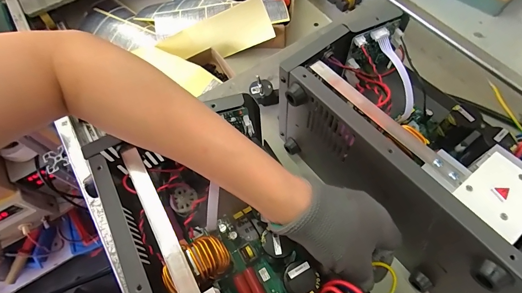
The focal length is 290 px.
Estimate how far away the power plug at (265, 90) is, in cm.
44.6
